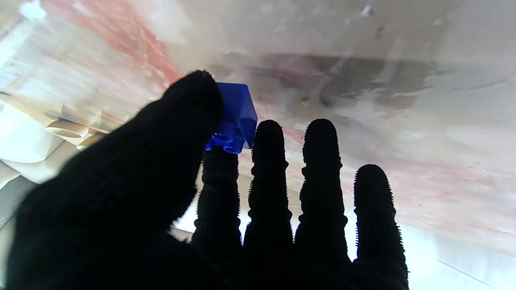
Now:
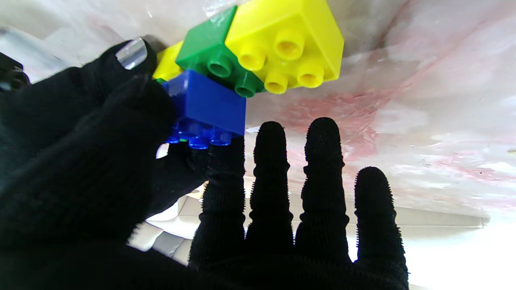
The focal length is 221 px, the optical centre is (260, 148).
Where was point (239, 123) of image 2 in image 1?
moved
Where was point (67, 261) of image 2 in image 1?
on the gripper
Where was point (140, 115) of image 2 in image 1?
on the gripper
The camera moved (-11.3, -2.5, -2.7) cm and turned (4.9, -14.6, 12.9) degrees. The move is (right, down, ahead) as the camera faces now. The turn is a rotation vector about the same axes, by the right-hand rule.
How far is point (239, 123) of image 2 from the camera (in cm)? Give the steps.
Match in image 1: it moved, so can't triangulate
Depth ~ 10.6 cm
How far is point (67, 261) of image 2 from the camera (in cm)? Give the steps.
Match in image 1: it moves with the camera, so can't triangulate
Depth ~ 4.5 cm
